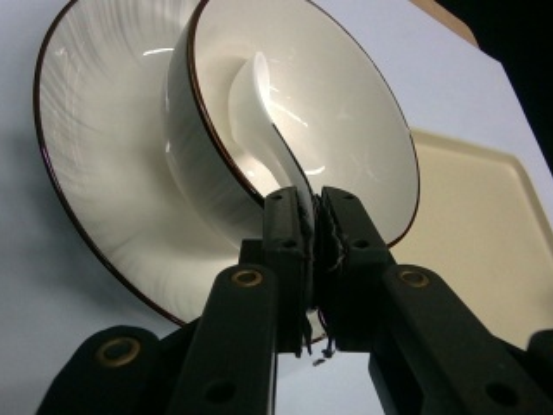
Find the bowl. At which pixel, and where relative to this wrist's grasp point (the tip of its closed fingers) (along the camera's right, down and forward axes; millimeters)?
(339, 111), offset (22, -55, 71)

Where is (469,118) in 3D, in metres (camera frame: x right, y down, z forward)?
(0.243, -0.113, 0.474)

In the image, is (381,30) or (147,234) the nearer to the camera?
(147,234)

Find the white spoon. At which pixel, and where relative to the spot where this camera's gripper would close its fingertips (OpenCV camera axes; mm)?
(273, 137), offset (-9, -31, 12)

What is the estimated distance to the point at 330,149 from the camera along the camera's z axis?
187 millimetres

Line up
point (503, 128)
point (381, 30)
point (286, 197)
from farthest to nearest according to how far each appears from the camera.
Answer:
point (503, 128) → point (381, 30) → point (286, 197)

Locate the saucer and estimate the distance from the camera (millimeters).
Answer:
(95, 137), 143 millimeters

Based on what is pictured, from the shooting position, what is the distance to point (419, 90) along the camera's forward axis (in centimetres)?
40.1

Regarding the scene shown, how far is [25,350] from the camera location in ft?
0.381

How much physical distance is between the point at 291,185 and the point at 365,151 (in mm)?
75

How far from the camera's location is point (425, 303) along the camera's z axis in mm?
65

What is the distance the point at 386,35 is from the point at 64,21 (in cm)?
34.8

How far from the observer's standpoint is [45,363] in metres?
0.118

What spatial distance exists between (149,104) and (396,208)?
12.0 centimetres

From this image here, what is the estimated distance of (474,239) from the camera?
1.155 ft

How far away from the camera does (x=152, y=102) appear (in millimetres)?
173

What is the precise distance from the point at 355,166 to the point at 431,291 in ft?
0.390

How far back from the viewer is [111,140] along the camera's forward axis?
0.150 metres

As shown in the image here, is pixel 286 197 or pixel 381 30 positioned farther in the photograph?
pixel 381 30

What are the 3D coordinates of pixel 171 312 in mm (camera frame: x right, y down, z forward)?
(-36, 36, 130)
